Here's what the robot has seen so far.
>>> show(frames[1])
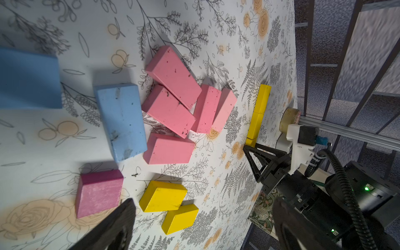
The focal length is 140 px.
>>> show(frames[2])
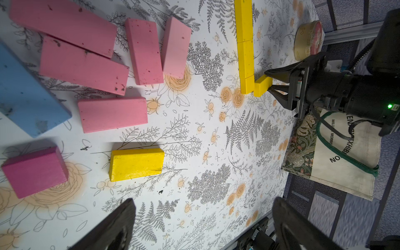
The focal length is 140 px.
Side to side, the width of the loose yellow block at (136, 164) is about 3.3 cm.
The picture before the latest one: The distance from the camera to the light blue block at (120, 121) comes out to 11.4 cm.
